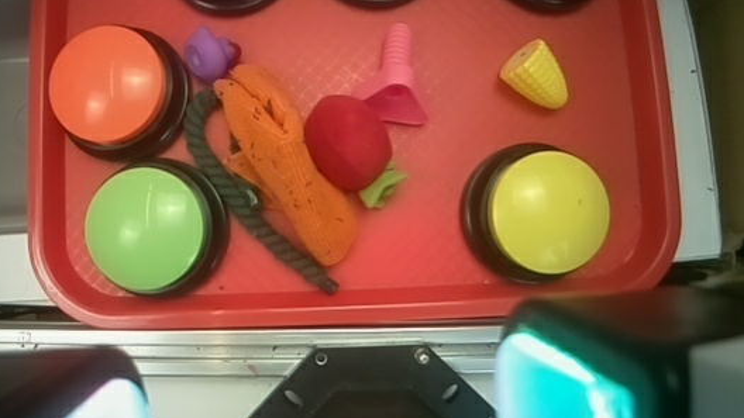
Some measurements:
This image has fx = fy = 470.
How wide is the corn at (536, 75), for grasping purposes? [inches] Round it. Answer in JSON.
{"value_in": 1}
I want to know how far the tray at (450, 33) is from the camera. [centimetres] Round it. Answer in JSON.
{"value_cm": 30}
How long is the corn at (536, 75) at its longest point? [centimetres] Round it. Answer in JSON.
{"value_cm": 4}
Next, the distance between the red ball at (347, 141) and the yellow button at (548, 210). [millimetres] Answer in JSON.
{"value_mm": 120}
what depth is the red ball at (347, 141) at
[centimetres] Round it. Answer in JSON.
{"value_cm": 26}
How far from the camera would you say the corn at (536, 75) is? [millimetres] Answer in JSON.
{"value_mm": 274}
